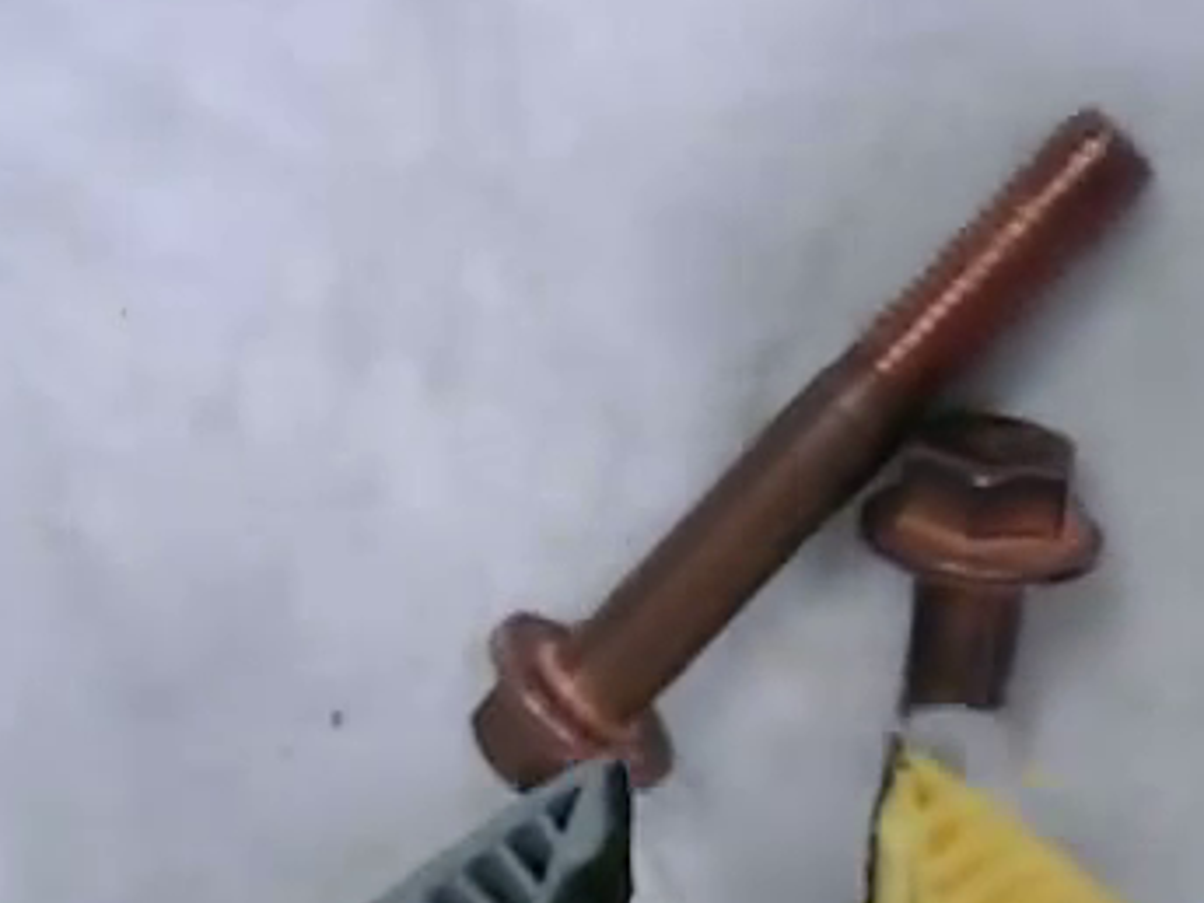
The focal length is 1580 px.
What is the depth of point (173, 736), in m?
0.163
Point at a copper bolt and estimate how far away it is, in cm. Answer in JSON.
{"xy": [575, 687], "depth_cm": 14.3}
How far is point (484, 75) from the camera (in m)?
0.139
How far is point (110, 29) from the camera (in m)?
0.141
